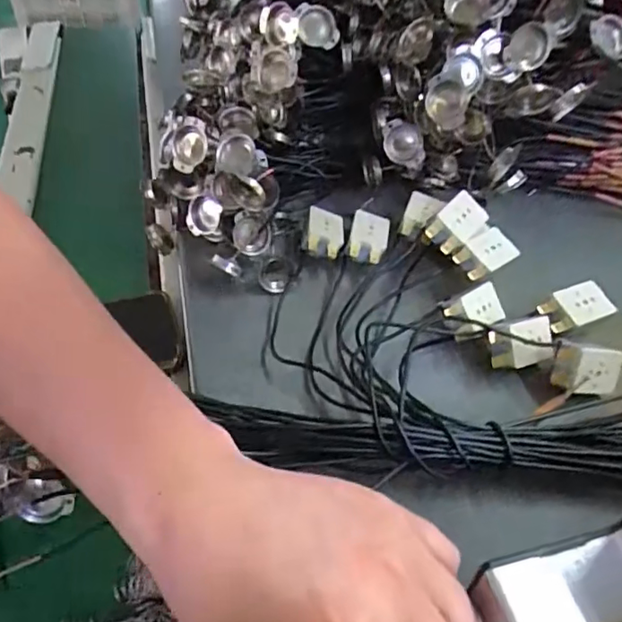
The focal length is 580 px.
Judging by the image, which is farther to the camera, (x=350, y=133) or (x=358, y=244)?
(x=350, y=133)

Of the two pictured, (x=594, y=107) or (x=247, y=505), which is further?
(x=594, y=107)

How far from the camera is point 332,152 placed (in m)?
0.51

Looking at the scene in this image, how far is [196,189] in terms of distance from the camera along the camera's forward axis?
16.50 inches

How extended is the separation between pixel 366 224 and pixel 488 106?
13.7cm

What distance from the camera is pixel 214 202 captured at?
40.4cm

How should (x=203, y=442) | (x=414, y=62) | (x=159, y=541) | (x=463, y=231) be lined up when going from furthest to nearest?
(x=414, y=62) > (x=463, y=231) > (x=203, y=442) > (x=159, y=541)

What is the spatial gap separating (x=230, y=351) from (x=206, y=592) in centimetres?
19.4

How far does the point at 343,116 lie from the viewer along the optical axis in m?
0.50

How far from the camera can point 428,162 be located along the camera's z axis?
48.2 cm

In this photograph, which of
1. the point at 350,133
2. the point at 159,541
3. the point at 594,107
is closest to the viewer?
the point at 159,541

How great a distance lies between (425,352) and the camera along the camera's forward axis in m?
0.39

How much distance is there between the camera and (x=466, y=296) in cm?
37.4

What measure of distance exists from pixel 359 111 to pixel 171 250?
20.3 centimetres

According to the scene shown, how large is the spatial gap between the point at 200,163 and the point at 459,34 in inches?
8.93

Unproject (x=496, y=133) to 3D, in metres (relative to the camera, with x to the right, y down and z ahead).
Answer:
(0.165, -0.158, 0.512)

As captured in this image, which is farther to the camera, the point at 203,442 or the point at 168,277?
the point at 168,277

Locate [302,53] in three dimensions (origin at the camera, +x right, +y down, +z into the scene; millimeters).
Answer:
(-7, -197, 441)

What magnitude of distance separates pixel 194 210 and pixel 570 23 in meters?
0.33

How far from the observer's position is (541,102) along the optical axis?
1.336 feet

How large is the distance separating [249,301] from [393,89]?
0.749 feet

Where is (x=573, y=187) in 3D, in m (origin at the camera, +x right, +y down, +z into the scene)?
(0.239, -0.113, 0.526)

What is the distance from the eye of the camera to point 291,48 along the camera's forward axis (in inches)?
16.57
